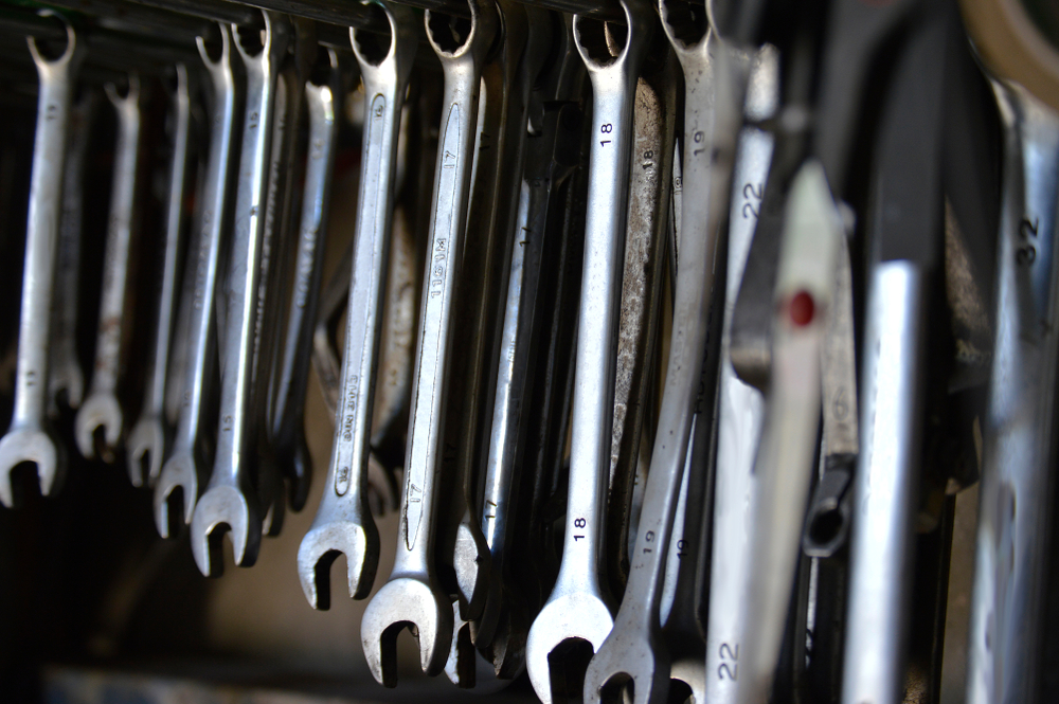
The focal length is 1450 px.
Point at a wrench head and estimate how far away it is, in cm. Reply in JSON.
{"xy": [401, 616], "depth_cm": 43.8}
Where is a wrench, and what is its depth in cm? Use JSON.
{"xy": [238, 332], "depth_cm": 49.7}
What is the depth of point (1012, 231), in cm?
33.9
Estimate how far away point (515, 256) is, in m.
0.455
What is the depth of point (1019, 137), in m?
0.340
